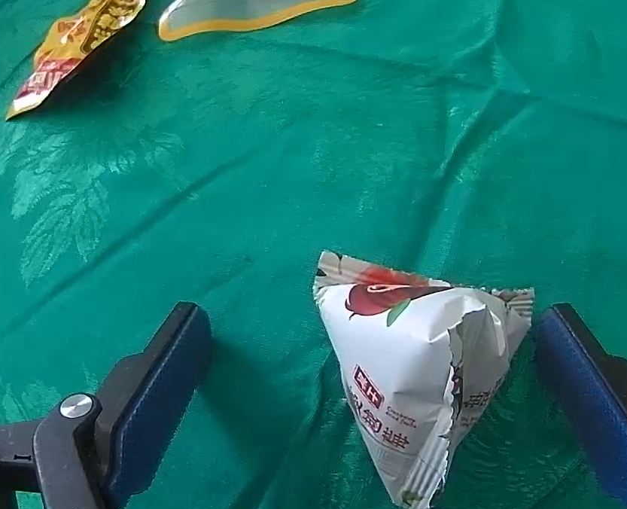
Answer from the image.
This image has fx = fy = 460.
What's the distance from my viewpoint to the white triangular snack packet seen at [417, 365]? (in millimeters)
76 mm.
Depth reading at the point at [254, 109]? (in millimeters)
162 mm.
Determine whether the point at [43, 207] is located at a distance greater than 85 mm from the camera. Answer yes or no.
Yes.
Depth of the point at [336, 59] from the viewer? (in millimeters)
172 mm.
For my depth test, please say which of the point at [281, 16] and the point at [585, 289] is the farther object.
The point at [281, 16].
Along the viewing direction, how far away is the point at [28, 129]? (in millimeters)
175 mm.
